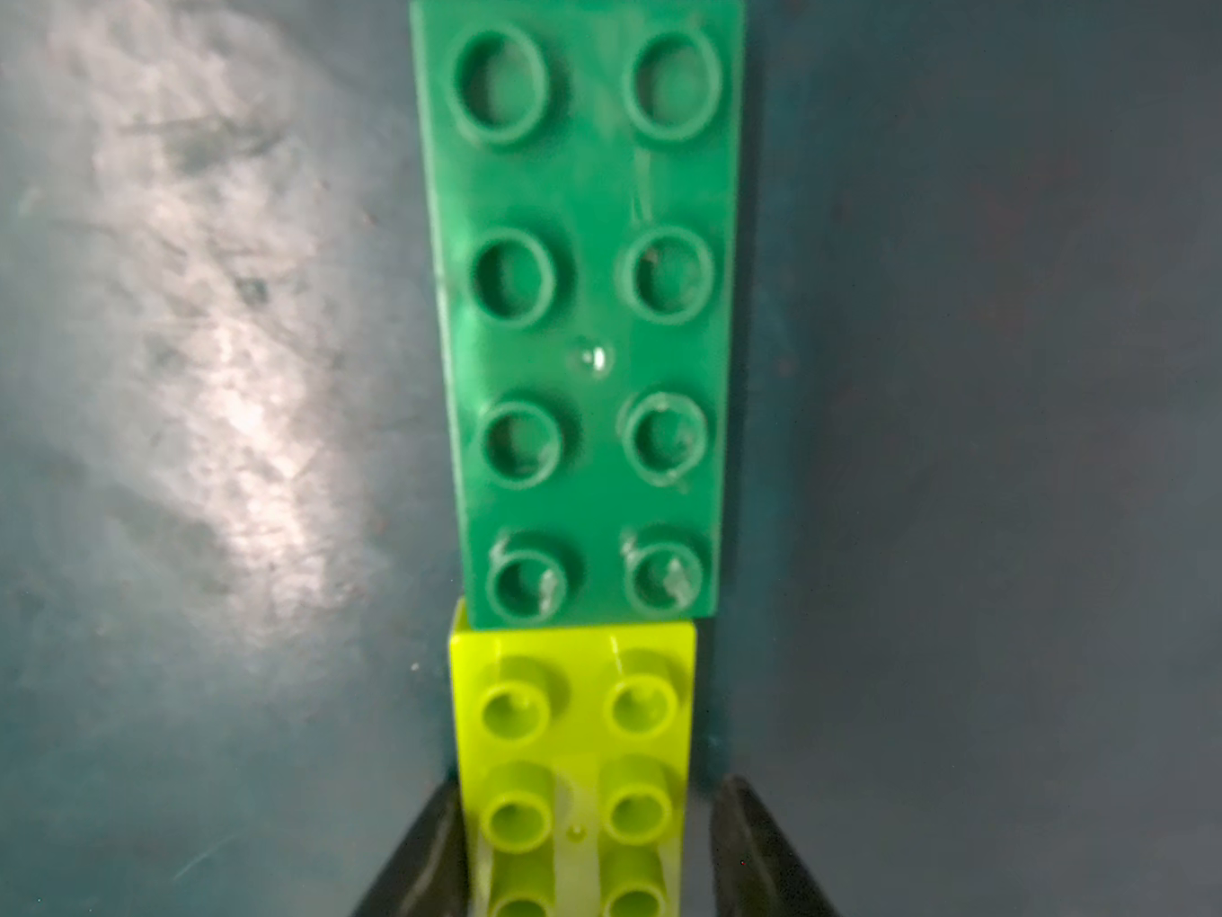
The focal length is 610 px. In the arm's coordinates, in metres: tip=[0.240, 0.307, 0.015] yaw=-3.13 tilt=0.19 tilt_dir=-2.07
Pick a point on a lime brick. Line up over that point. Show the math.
Lime brick: at (574, 787)
Where the gripper would land: (570, 825)
Gap right in the image: about 0.000 m
Gap up in the image: about 0.012 m
Image right, in the arm's axes = (cos(yaw), sin(yaw)) = (cos(-3.13), sin(-3.13)) = (-1.000, -0.012)
Image up, in the arm's axes = (-sin(yaw), cos(yaw)) = (0.012, -1.000)
Move = gap right * image right + gap up * image up = 0.000 * (-1.000, -0.012) + 0.012 * (0.012, -1.000) = (0.000, -0.012) m
Goal = tip + move = (0.240, 0.307) + (0.000, -0.012) = (0.240, 0.295) m
Length of the move = sqrt(0.000^2 + (-0.012)^2) = 0.012 m
Lined up to begin with (within 0.02 m)? 0.012 < 0.02, so yes
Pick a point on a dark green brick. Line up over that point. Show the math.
Dark green brick: at (583, 302)
Where the gripper would land: (570, 825)
Gap right in the image: about 0.000 m
Gap up in the image: about 0.074 m
Image right, in the arm's axes = (cos(yaw), sin(yaw)) = (cos(-3.13), sin(-3.13)) = (-1.000, -0.012)
Image up, in the arm's axes = (-sin(yaw), cos(yaw)) = (0.012, -1.000)
Move = gap right * image right + gap up * image up = 0.000 * (-1.000, -0.012) + 0.074 * (0.012, -1.000) = (0.001, -0.074) m
Goal = tip + move = (0.240, 0.307) + (0.001, -0.074) = (0.241, 0.233) m
Length of the move = sqrt(0.001^2 + (-0.074)^2) = 0.074 m
Lined up to begin with (within 0.02 m)? 0.074 >= 0.02, so no
